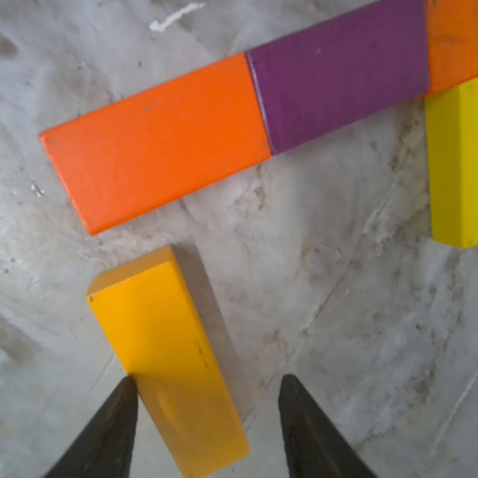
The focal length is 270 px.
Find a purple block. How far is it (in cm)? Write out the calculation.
Pixel: (338, 82)
Edge pixels: (258, 103), (426, 39)
Size in pixels = √((426 − 258)² + (103 − 39)²) = 180 px
Physical size ≈ 5.8 cm
Depth = focal length × physical size ÷ size in pixels = 270 × 5.8 ÷ 180 = 8.7 cm
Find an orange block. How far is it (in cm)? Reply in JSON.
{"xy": [157, 141], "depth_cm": 7.6}
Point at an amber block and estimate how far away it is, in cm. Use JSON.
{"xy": [165, 351], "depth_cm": 9.4}
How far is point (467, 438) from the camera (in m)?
0.17
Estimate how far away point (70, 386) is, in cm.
10.7
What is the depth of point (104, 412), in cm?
7.6
